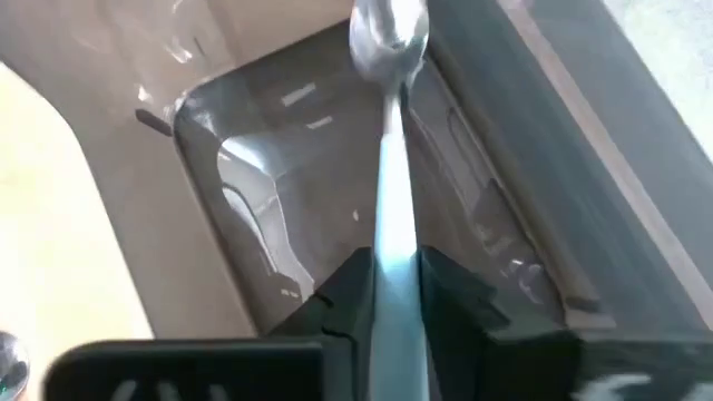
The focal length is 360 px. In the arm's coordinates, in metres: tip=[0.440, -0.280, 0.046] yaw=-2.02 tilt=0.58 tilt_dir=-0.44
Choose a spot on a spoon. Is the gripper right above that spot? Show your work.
Spoon: pixel (390, 21)
Going straight down, the gripper lands at: (398, 261)
Gap right in the image ≈ -0.002 m
Gap up in the image ≈ 0.078 m
Image right, in the arm's axes = (cos(yaw), sin(yaw)) = (cos(-2.02), sin(-2.02)) = (-0.434, -0.901)
Image up, in the arm's axes = (-sin(yaw), cos(yaw)) = (0.901, -0.434)
Move = gap right · image right + gap up · image up = -0.002 · (-0.434, -0.901) + 0.078 · (0.901, -0.434) = (0.071, -0.032) m
Goal = tip + move = (0.440, -0.280) + (0.071, -0.032) = (0.511, -0.312) m
Distance to move = √(0.071² + (-0.032)²) = 0.078 m
Lined up (within 0.02 m)? 0.078 ≥ 0.02, so no
